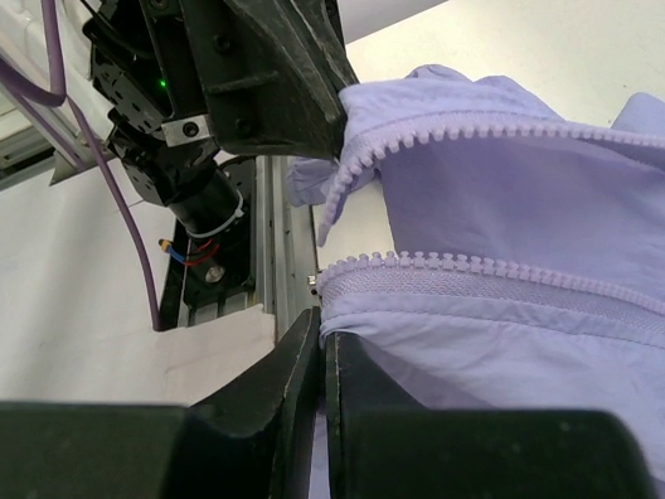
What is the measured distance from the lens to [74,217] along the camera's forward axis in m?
0.67

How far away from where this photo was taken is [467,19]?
601mm

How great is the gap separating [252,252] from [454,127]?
35.4 centimetres

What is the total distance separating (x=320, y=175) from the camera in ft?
1.52

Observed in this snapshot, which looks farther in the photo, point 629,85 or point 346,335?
point 629,85

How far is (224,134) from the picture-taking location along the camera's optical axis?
7.41 inches

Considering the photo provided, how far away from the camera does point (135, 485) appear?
0.03 metres

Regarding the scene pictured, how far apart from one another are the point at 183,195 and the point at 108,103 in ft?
0.33

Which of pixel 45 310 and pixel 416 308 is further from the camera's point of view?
pixel 45 310

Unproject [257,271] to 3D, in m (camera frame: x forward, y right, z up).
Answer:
(0.446, -0.067, -0.020)

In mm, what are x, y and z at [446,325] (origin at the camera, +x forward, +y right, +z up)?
(136, 32, -21)

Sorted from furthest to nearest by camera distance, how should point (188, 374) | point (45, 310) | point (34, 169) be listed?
point (34, 169) > point (45, 310) > point (188, 374)

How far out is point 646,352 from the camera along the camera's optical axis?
0.17 metres

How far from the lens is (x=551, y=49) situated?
496 mm

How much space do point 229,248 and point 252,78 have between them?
31.5 cm

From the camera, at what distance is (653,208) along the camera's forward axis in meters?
0.21

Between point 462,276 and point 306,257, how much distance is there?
0.31 meters
